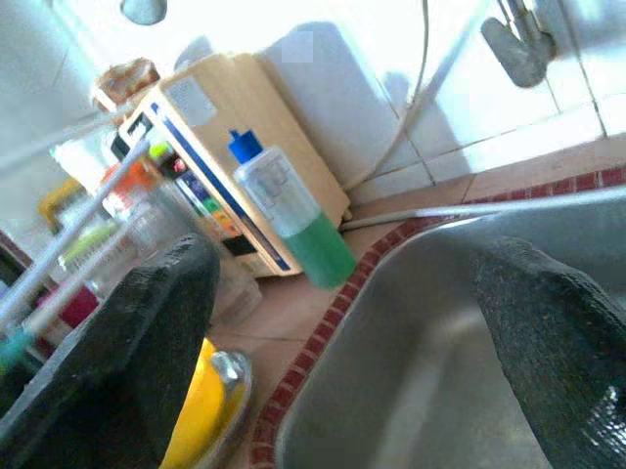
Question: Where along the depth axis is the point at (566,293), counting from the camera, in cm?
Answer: 7.0 centimetres

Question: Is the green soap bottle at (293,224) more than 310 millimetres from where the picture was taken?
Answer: yes

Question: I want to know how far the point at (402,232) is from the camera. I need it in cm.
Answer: 47.1 centimetres

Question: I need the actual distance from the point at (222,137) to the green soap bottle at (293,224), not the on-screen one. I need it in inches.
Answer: 5.1 inches

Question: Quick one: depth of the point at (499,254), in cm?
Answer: 8.9 centimetres

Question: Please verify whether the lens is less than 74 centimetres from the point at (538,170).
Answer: yes

